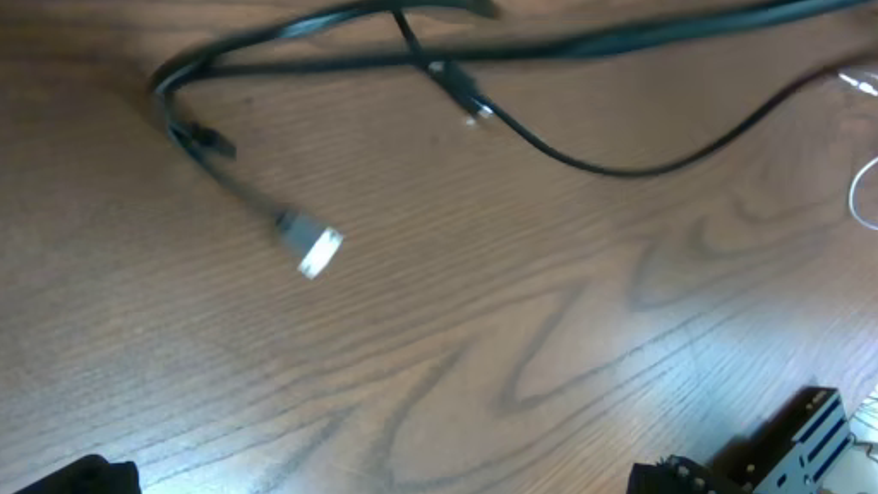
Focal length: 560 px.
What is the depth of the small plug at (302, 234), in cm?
28.4
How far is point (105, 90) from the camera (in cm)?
24.3
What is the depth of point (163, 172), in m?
0.253
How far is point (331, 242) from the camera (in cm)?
29.3
